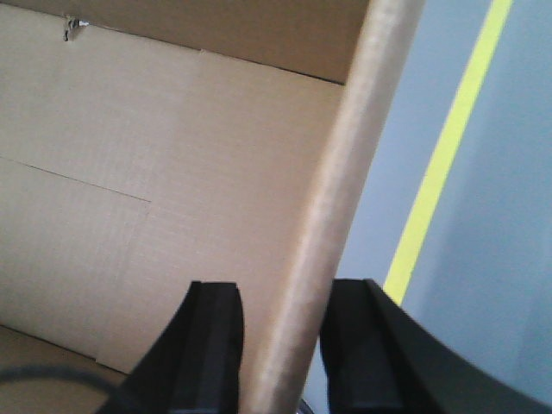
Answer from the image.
1. How far back from the lens is pixel (116, 15)?
A: 5.7 inches B: 55.7 inches C: 12.1 inches D: 26.0 inches
C
2. How much larger is the depth of pixel (101, 131) than that of pixel (346, 127)?
A: 9.8 inches B: 5.1 inches
A
3. What distance is pixel (207, 260) from the camera at?
A: 5.7 inches B: 11.7 inches
B
4. Work out which of pixel (273, 310) and pixel (14, 20) is closer to the camera.
A: pixel (273, 310) B: pixel (14, 20)
A
